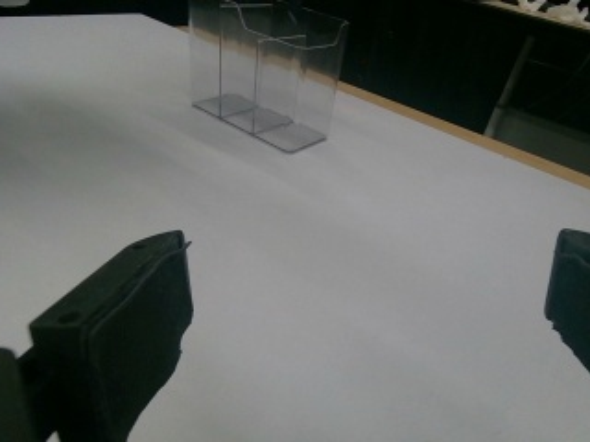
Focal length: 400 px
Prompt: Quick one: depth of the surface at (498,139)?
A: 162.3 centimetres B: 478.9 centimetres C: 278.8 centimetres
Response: A: 162.3 centimetres

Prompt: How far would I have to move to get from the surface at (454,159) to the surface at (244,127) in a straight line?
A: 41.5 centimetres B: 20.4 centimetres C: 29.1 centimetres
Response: B: 20.4 centimetres

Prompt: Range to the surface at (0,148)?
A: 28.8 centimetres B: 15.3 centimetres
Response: A: 28.8 centimetres

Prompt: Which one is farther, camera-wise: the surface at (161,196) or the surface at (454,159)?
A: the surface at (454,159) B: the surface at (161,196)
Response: A: the surface at (454,159)

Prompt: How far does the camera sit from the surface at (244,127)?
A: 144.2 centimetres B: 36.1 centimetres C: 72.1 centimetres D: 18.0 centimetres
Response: B: 36.1 centimetres

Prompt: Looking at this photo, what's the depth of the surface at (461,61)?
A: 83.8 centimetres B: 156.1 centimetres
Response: B: 156.1 centimetres

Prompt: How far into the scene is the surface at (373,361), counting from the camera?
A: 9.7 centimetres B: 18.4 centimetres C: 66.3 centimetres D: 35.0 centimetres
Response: B: 18.4 centimetres

